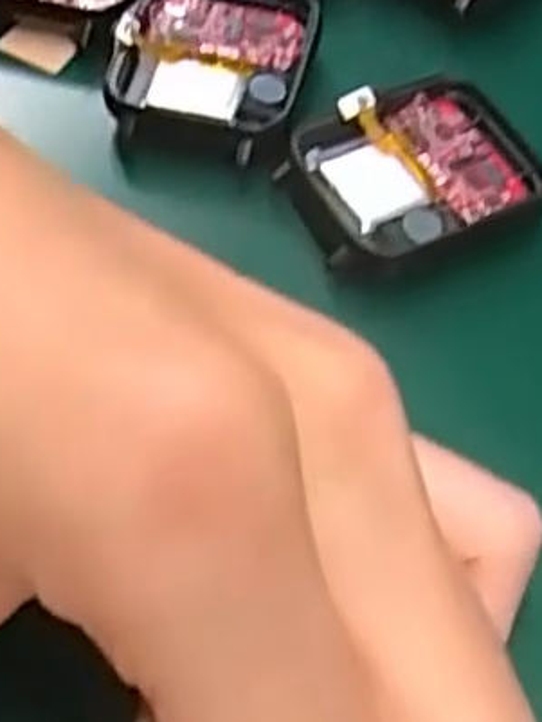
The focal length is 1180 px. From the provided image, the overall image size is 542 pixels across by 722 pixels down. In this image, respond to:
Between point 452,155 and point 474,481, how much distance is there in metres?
0.077

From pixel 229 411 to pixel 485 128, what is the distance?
13.0 cm

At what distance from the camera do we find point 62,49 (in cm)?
23.9

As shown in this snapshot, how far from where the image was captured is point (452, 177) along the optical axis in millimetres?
218

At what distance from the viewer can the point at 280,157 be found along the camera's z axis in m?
0.218

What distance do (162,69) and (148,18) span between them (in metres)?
0.012

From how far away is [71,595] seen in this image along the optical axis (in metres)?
0.113

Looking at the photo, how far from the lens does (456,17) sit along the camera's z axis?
244 millimetres

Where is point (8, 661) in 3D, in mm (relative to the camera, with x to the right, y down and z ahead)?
(-36, 42, 170)

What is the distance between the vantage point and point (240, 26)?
0.239 metres

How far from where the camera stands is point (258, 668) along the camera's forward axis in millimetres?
110

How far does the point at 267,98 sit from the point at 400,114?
2.6cm

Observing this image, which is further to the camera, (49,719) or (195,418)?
(49,719)

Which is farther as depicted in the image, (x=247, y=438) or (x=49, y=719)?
(x=49, y=719)

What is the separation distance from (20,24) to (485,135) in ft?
0.315

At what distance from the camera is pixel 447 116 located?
22.7 cm

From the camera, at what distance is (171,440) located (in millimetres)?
111

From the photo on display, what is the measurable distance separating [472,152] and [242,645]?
136 mm

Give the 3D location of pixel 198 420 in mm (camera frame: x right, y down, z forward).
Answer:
(-7, 5, 112)

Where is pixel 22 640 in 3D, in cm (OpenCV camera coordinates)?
(-3.4, 3.8, 16.9)
